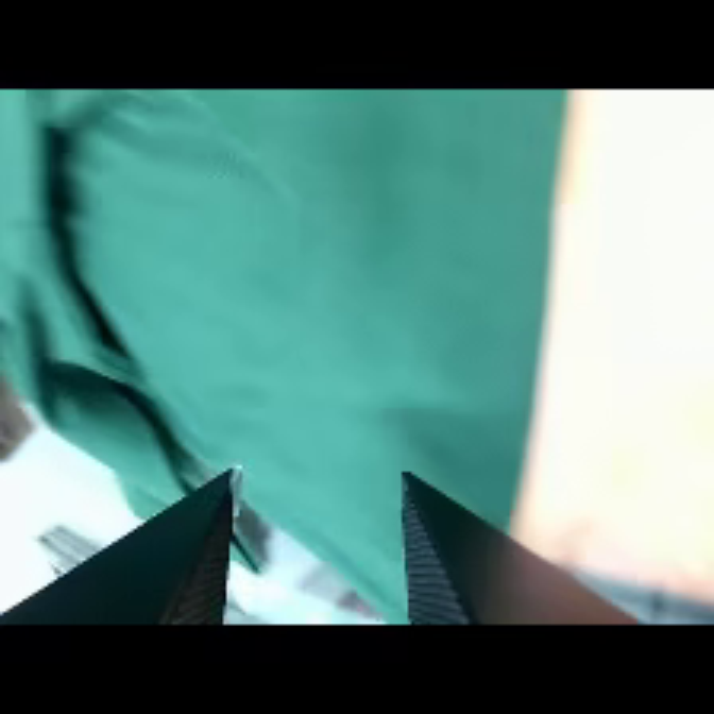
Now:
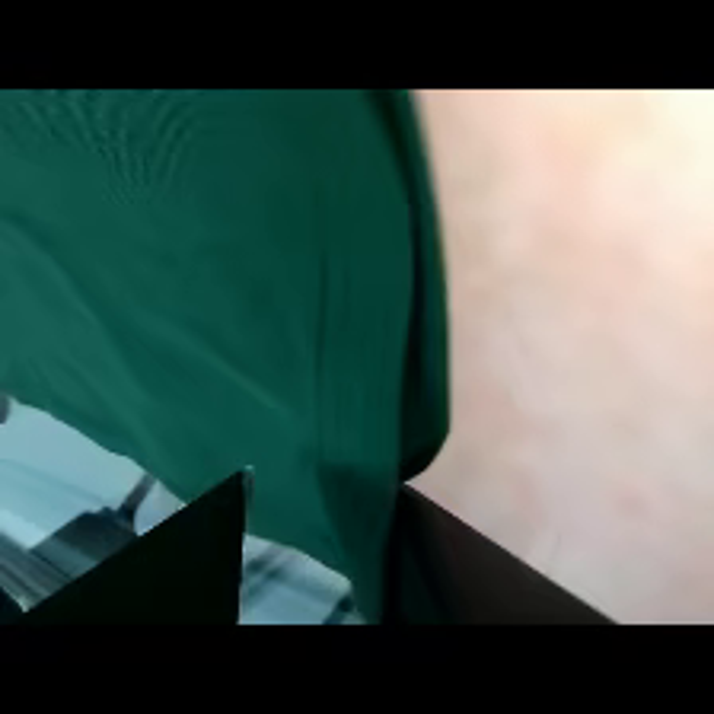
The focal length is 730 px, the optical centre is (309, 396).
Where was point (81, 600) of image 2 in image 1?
on the gripper
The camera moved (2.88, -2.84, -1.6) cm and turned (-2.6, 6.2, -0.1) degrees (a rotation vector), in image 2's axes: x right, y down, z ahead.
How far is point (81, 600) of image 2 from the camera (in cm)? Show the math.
Match in image 1: it moves with the camera, so can't triangulate
Estimated depth ≈ 14.3 cm
